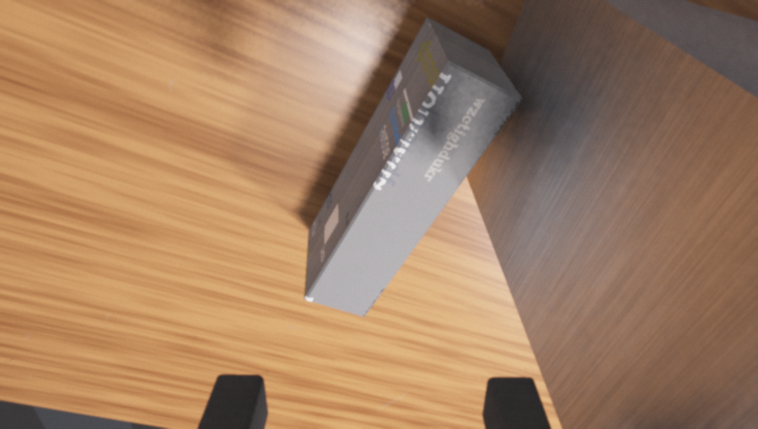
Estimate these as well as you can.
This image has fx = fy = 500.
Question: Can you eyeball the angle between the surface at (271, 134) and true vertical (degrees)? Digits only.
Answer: 90

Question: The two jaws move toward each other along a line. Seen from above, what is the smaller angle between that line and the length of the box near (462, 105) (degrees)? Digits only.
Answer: 63

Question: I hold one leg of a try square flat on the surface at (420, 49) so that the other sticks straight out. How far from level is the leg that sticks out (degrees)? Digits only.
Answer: 0

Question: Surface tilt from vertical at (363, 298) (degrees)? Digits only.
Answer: 90

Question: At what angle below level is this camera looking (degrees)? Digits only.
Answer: 52

